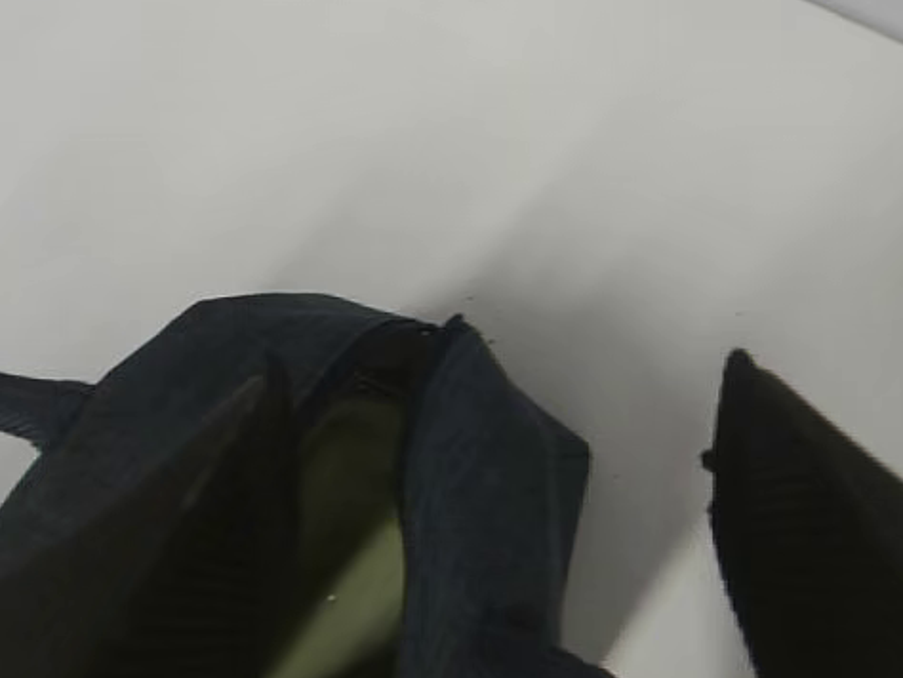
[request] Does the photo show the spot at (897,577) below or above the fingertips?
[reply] In the photo, the spot at (897,577) is below the fingertips.
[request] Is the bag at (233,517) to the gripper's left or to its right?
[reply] Easy: left.
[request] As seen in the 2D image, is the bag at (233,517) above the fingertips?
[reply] No.
